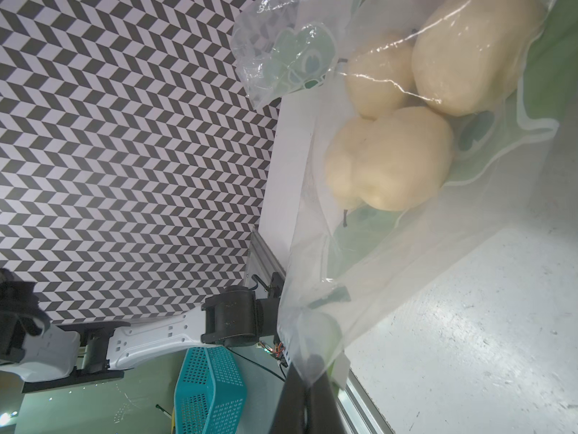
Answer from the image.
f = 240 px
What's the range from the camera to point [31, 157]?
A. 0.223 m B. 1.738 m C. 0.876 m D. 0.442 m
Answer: D. 0.442 m
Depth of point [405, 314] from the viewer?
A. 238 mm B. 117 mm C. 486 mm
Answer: A. 238 mm
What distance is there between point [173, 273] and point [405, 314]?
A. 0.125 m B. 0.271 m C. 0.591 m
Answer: C. 0.591 m
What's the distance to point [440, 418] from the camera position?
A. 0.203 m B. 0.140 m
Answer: A. 0.203 m
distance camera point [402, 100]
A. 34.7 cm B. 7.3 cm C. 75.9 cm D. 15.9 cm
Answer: D. 15.9 cm
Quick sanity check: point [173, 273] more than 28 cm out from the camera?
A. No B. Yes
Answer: B. Yes
